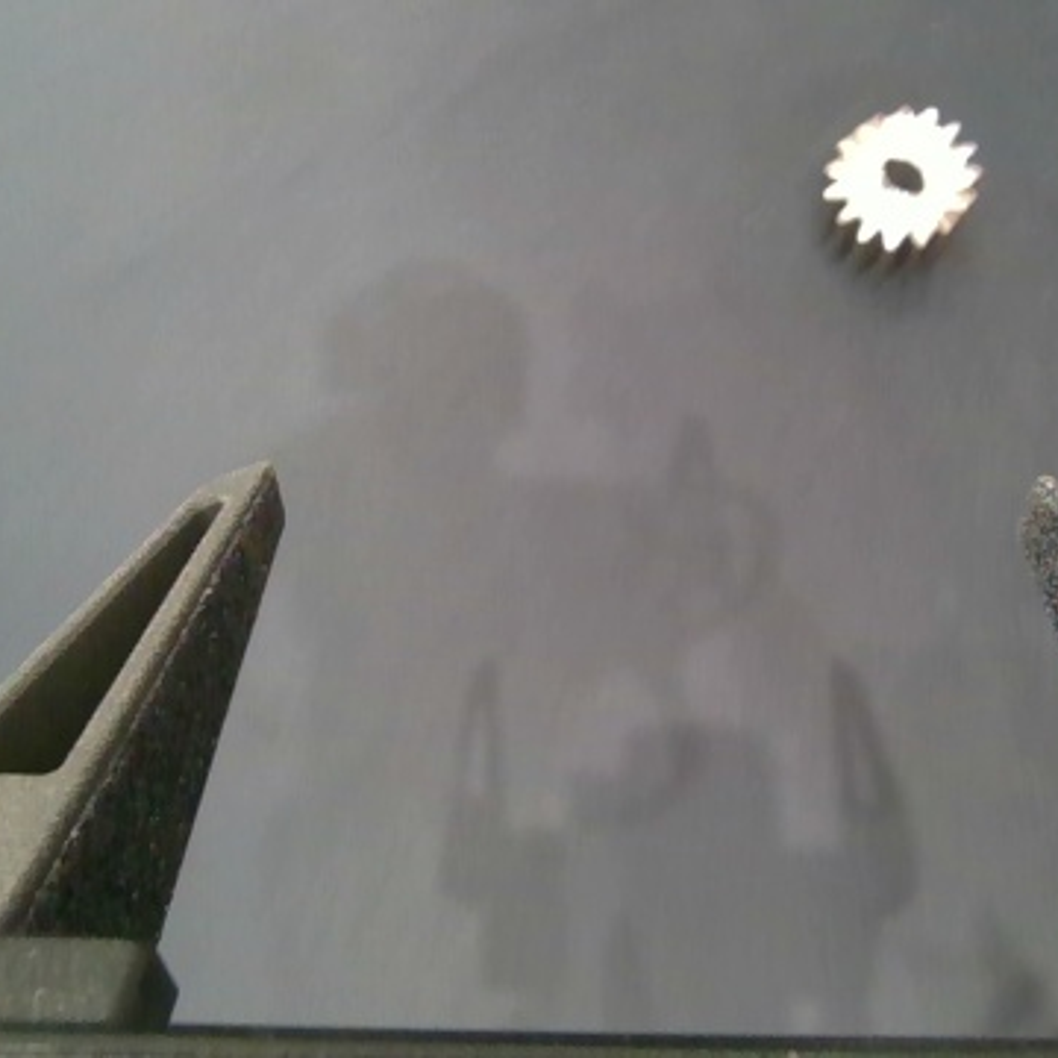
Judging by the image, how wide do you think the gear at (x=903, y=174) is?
Somewhere near 4.4 centimetres.

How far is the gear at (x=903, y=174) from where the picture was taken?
I'd say 28.6 centimetres.

